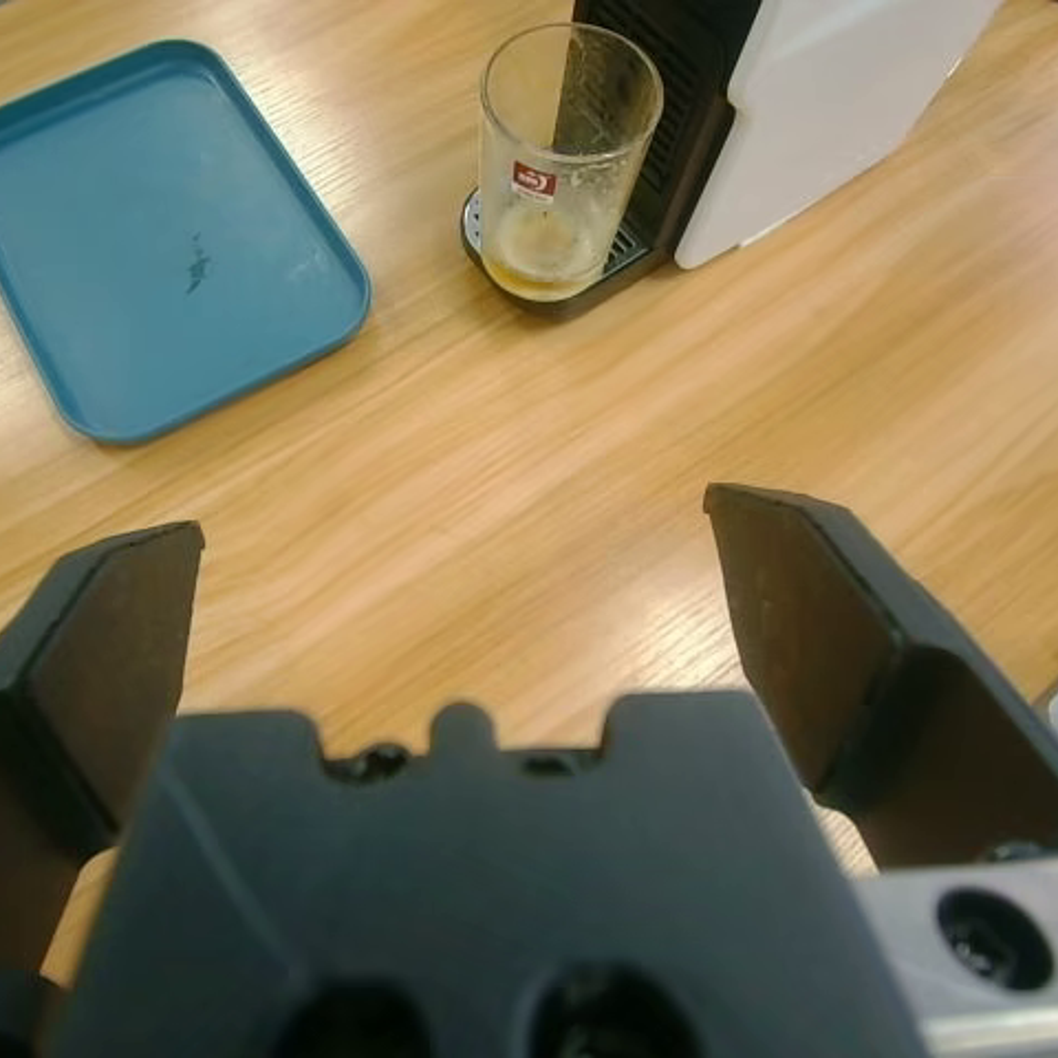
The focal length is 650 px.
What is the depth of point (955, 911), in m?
0.048
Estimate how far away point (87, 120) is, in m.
0.384
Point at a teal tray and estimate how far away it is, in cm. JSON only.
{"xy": [155, 232], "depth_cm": 36.3}
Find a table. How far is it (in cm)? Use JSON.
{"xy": [452, 472], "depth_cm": 33.0}
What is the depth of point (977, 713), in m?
0.068
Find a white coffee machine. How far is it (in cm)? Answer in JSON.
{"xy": [827, 100], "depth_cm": 28.6}
